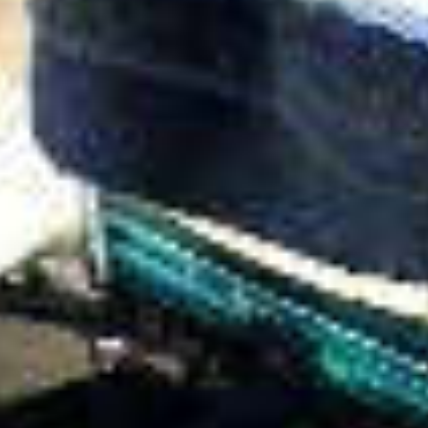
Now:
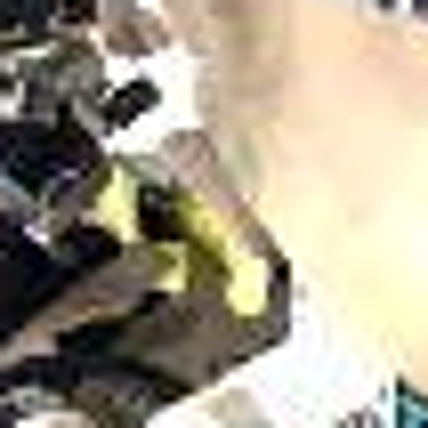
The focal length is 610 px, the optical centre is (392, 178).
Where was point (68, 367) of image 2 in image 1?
out of view
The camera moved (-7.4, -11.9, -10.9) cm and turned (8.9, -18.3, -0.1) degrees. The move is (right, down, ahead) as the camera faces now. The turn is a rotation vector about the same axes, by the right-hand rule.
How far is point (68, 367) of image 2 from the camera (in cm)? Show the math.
In image 1: out of view, so can't triangulate
Depth ~ 54.2 cm
